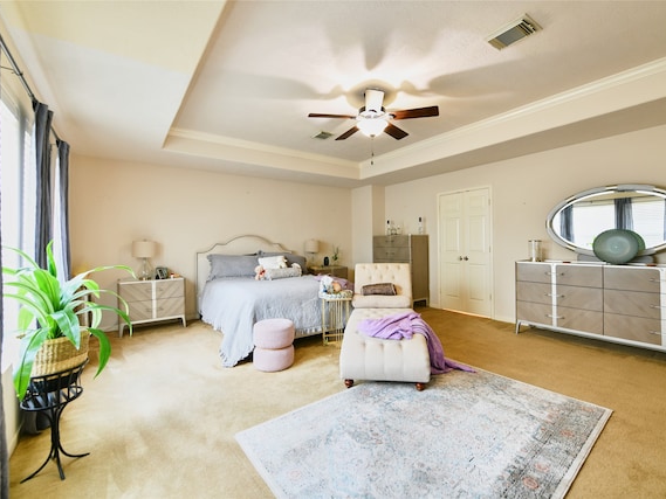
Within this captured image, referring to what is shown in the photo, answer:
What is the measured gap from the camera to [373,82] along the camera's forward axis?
9.90 ft

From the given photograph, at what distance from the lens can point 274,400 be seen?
258 cm

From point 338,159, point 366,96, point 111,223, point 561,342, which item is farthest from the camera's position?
point 338,159

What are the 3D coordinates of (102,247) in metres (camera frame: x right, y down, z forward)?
(-3.38, -0.04, 4.64)

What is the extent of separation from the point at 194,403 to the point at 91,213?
11.8 feet

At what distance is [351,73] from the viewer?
9.37 ft

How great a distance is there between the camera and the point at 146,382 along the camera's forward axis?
294 centimetres

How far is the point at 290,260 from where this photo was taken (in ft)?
18.7

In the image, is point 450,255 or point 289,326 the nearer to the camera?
point 289,326

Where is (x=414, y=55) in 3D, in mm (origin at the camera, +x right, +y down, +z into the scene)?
(688, -1623, 2583)

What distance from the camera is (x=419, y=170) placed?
537 centimetres

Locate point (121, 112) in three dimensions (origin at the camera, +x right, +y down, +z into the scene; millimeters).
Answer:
(-2056, -1333, 3064)

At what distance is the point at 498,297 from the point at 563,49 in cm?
356

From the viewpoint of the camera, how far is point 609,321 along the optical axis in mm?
3520

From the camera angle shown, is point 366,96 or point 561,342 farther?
point 561,342

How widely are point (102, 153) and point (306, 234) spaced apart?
358 cm

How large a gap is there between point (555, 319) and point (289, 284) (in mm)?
3453

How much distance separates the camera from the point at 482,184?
5.13 m

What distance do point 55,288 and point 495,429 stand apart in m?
2.85

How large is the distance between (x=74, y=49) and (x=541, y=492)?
3839 millimetres

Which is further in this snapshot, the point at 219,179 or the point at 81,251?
the point at 219,179

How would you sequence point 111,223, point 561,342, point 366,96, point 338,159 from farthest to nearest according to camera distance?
point 338,159
point 111,223
point 561,342
point 366,96

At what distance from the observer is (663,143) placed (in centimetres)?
345
